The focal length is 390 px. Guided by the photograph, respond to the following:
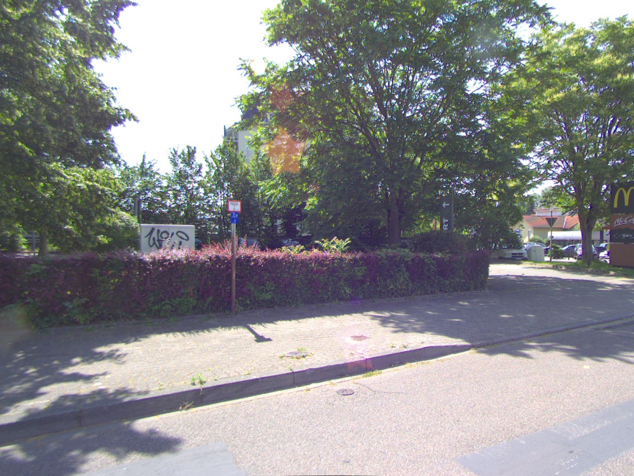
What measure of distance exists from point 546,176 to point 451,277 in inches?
721

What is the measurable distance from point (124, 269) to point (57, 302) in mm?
993

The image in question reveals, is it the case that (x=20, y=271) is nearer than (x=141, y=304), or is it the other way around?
(x=20, y=271)

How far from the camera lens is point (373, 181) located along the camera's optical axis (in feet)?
46.7

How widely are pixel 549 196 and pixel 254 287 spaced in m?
19.7

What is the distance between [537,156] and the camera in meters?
20.8

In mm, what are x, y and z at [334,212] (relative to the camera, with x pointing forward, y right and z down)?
(15320, 690, -947)

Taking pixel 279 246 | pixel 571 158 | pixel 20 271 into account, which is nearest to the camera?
pixel 20 271

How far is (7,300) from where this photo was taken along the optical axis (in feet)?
18.9

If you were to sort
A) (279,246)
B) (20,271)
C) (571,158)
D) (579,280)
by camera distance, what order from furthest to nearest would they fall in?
(571,158) > (579,280) > (279,246) > (20,271)

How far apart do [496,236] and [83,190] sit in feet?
89.6

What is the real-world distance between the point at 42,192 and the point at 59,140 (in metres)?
1.74

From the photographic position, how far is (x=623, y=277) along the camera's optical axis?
15.8 m

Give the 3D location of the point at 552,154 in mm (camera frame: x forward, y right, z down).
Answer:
(19576, 12155, -4147)

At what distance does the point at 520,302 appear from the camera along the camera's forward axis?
9.34m

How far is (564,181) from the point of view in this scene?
67.6ft

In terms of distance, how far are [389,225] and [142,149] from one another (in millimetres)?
21895

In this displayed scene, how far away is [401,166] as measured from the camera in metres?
12.6

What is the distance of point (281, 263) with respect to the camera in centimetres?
791

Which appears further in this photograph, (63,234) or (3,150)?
(63,234)

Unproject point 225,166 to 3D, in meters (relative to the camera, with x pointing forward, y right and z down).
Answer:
(29.14, -6.72, -5.09)

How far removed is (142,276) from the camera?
6.68 meters

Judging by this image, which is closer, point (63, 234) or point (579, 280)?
point (63, 234)
